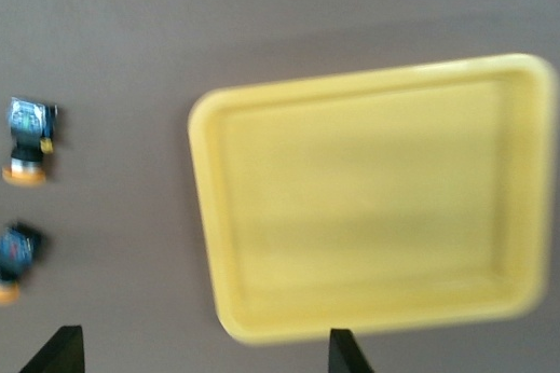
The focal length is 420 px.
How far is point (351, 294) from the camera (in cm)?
45.9
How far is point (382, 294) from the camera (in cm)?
45.8
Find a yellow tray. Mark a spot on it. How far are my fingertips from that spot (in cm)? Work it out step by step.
Where the fingertips would meet: pixel (211, 337), depth ≈ 16.4 cm
Yellow tray: pixel (377, 195), depth ≈ 43.0 cm
Ahead = object depth - fingertip depth = 43.0 - 16.4 = 26.6 cm
Right of the fingertips ≈ 15.3 cm
Down from the fingertips ≈ -5.0 cm
Straight-line distance = √(ahead² + right² + down²) = √(26.6² + 15.3² + (-5.0)²) = 31.1 cm
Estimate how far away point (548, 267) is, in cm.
44.6
